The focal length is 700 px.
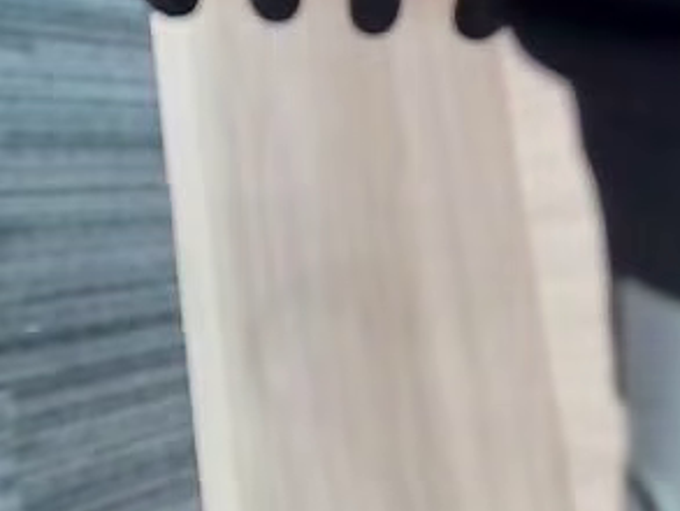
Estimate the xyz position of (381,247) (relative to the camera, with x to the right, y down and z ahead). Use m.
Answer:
(0.034, -0.009, 0.574)

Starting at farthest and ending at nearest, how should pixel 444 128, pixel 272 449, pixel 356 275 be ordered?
pixel 444 128 → pixel 356 275 → pixel 272 449

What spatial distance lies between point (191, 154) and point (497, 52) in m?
0.355

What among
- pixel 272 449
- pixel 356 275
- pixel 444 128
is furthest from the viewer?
pixel 444 128

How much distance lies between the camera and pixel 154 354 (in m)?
0.524

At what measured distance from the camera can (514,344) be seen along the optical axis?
669mm

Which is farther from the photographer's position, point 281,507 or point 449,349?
point 449,349

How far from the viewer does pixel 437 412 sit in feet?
1.964

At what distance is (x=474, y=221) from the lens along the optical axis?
2.133 feet

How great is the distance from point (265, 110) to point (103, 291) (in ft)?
0.561

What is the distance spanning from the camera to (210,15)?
490mm

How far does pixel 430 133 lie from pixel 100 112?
28.0 cm

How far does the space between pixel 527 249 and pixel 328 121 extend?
0.870ft

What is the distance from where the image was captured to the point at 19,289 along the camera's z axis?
0.467 metres

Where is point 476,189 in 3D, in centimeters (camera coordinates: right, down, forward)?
(12.9, -6.5, 65.6)

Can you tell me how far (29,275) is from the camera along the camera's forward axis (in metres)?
0.471

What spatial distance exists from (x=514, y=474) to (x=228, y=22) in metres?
0.461

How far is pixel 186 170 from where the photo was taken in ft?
1.684

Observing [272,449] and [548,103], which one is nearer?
[272,449]

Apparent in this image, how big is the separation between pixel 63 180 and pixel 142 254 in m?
0.076

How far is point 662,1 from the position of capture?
0.044 m

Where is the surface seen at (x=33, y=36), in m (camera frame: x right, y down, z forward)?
(-0.212, -0.153, 0.480)

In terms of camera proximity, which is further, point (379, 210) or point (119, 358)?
point (379, 210)
